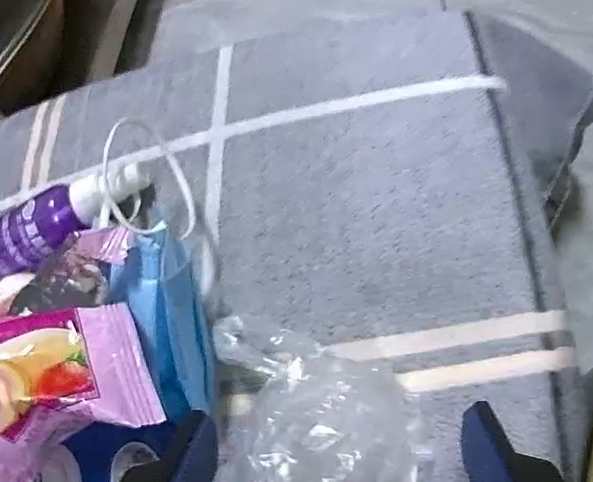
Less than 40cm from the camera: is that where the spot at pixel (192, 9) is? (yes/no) no
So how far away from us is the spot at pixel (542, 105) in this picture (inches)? 10.8in from the camera.
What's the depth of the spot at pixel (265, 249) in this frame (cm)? Somewhere near 21.5cm.
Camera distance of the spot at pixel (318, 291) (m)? Maybe 0.201m.
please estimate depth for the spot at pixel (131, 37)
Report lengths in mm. The camera is 674mm from the spot at pixel (131, 37).
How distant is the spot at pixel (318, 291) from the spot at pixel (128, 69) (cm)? Somewhere around 56.7cm.
